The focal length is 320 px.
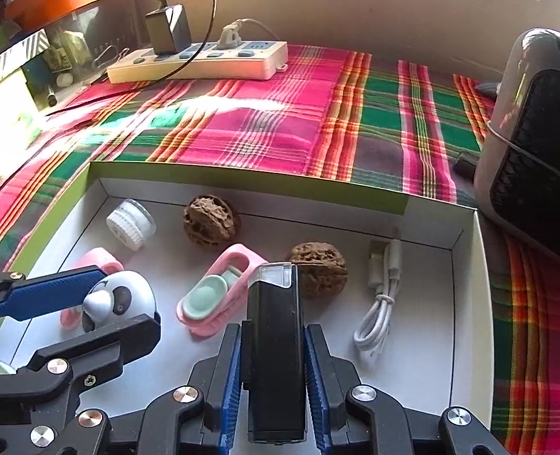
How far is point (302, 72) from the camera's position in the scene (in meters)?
0.334

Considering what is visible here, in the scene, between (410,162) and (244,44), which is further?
(244,44)

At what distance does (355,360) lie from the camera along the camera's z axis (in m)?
0.130

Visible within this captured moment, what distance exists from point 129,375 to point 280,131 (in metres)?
0.201

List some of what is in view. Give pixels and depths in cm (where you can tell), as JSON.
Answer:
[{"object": "coiled white cable", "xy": [380, 308]}, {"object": "black charger", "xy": [168, 31], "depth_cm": 32.6}, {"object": "white ribbed-cap jar", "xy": [130, 223], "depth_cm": 16.0}, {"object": "plaid cloth", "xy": [273, 125], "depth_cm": 24.8}]

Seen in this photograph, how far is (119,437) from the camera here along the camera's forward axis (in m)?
0.058

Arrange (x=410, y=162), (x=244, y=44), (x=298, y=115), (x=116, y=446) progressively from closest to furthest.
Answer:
(x=116, y=446)
(x=410, y=162)
(x=298, y=115)
(x=244, y=44)

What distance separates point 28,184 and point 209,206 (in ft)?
0.776

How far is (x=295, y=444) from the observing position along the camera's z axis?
108 mm

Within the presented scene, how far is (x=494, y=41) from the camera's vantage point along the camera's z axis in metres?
0.321

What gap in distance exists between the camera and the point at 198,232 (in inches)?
6.21

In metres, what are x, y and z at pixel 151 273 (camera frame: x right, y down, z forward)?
(-0.072, 0.025, 0.166)

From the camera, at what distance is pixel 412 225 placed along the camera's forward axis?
0.522 ft

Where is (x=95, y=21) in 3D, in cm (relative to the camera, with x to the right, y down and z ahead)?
(-31.6, -37.2, 39.7)

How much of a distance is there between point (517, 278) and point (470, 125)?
0.576 feet

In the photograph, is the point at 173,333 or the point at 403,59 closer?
the point at 173,333

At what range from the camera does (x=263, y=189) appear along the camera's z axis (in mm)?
169

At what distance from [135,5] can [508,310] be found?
2.307 feet
